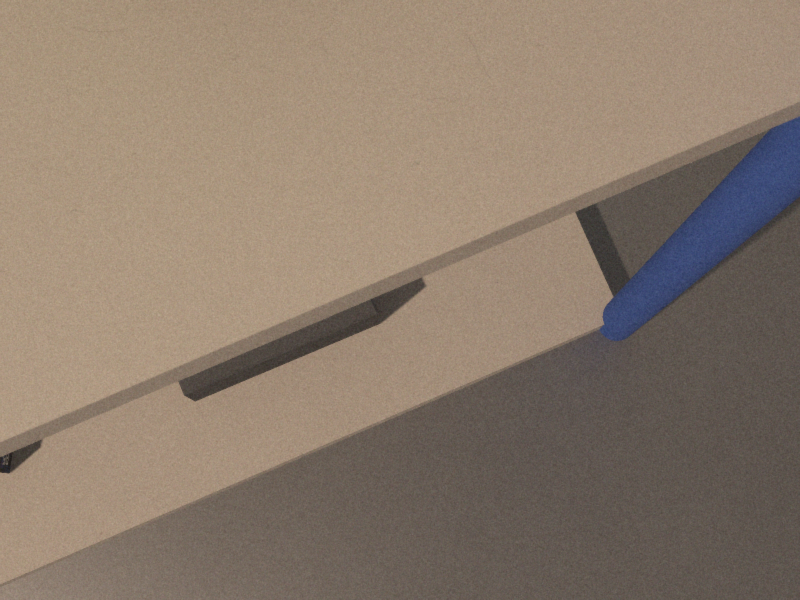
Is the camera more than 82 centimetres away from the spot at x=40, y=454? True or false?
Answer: false
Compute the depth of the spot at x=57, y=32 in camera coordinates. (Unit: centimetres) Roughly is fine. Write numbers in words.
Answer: twenty-four centimetres
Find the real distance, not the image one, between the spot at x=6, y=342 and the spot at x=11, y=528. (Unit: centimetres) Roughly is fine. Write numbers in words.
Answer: thirty-two centimetres
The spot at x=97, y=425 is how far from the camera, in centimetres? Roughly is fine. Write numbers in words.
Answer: fifty-five centimetres
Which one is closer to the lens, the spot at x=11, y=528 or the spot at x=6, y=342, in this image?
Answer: the spot at x=6, y=342
